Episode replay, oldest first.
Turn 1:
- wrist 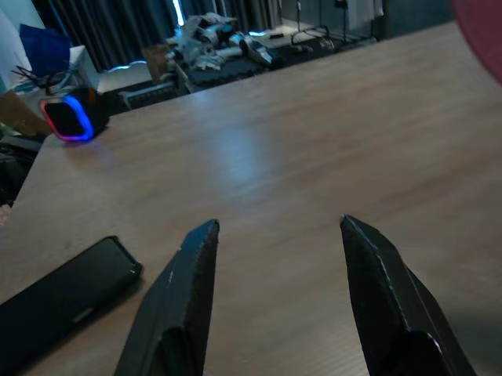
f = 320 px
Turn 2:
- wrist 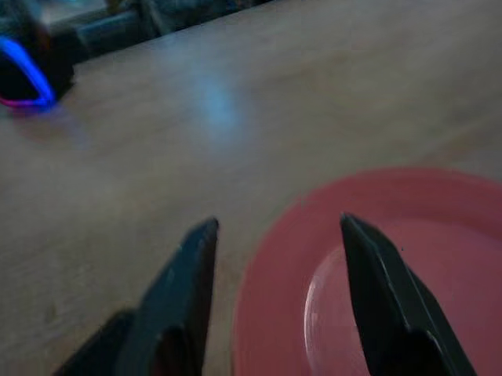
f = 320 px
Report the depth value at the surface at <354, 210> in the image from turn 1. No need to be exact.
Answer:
Approximately 27 centimeters.
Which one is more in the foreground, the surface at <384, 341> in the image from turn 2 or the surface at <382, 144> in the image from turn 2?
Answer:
The surface at <384, 341> in the image from turn 2, by the look of it.
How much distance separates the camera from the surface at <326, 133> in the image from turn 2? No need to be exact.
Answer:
The surface at <326, 133> in the image from turn 2 sits about 27 centimeters away.
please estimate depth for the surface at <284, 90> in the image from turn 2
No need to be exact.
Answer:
The surface at <284, 90> in the image from turn 2 sits about 33 centimeters away.
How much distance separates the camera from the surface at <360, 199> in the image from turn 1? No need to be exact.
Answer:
Depth: 29 centimeters.
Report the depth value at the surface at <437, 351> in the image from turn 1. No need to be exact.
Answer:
Roughly 6 centimeters.
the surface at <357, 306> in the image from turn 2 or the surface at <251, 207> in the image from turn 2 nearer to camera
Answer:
The surface at <357, 306> in the image from turn 2 is closer.
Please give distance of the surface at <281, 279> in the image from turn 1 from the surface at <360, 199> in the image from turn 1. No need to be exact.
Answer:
About 11 centimeters, straight-line.
